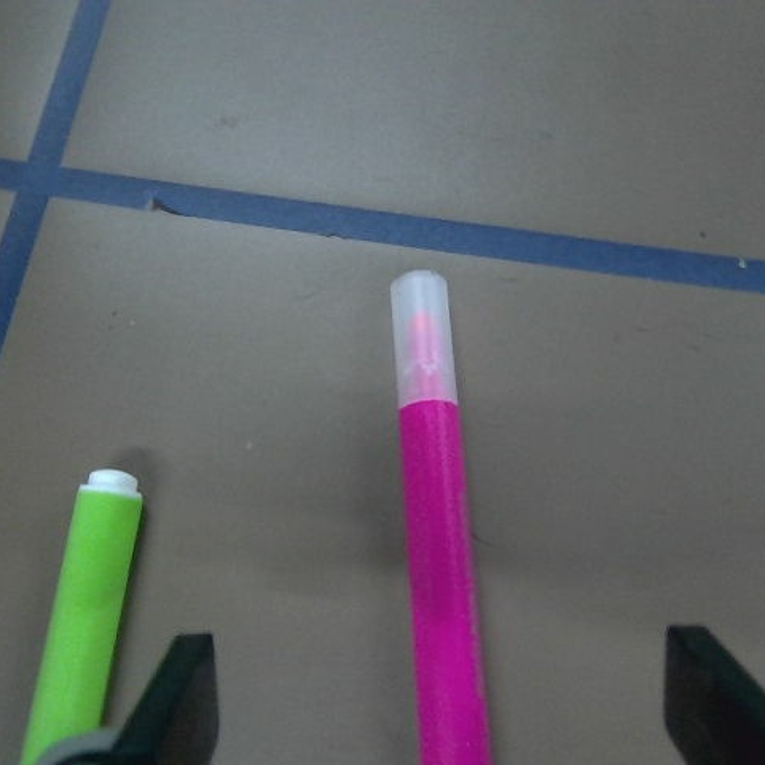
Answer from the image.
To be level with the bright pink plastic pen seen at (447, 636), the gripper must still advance 1 centimeter.
